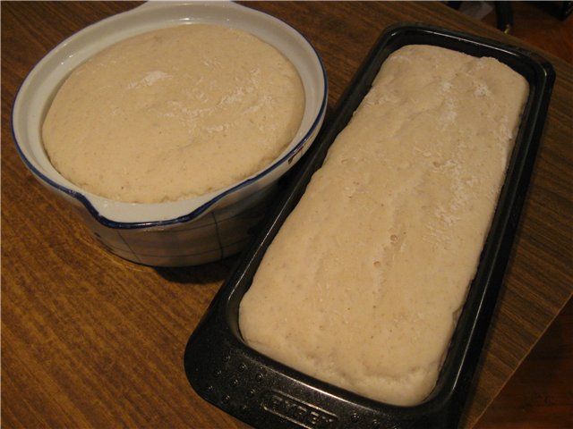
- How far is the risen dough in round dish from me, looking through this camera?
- About 53 centimeters from the camera.
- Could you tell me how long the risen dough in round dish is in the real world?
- Approximately 17 centimeters.
